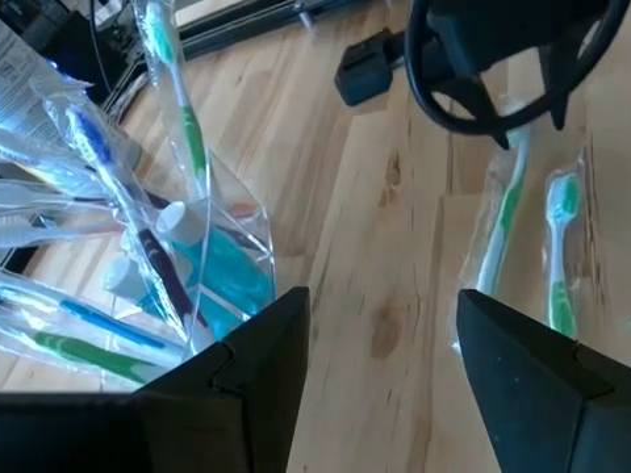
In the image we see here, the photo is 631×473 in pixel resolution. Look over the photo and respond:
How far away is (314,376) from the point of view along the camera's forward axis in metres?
0.26

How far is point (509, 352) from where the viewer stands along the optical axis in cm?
7.7

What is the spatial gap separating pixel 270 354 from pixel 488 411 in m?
0.05

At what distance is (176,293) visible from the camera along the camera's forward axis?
0.23m

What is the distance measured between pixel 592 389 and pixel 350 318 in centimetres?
21.8

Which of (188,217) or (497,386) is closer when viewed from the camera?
(497,386)

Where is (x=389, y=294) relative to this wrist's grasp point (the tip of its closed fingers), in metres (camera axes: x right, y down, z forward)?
(0.030, 0.017, 0.159)

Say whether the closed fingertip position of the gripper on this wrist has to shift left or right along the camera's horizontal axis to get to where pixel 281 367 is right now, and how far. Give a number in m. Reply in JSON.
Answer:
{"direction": "left", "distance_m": 0.023}

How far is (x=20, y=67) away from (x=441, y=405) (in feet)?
1.57

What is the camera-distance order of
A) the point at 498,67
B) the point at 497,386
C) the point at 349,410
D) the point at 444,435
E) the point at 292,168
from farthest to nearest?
the point at 292,168, the point at 498,67, the point at 349,410, the point at 444,435, the point at 497,386

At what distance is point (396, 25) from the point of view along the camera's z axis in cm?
43.3

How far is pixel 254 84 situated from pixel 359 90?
0.30 m

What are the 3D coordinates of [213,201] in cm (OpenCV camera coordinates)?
(-6.7, -2.3, 28.6)

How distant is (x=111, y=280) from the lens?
0.835 feet

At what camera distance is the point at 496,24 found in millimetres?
161

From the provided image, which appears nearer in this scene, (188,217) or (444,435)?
(444,435)

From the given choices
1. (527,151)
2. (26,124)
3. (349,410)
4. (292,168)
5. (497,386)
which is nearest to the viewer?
(497,386)

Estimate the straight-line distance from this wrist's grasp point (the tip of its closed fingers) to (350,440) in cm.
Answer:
15.3

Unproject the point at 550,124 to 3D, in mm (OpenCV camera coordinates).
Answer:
(158, -76, 277)

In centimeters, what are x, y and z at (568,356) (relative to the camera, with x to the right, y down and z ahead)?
(4.2, 2.0, 6.7)

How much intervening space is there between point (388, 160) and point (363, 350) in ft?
0.50

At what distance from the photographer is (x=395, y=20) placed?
0.44m

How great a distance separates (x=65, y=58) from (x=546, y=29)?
3.58 meters

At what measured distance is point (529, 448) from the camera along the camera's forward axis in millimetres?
71

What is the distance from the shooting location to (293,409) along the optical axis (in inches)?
3.54

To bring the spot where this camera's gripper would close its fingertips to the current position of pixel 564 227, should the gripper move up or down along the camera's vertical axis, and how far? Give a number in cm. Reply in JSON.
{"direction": "up", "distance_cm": 2.5}
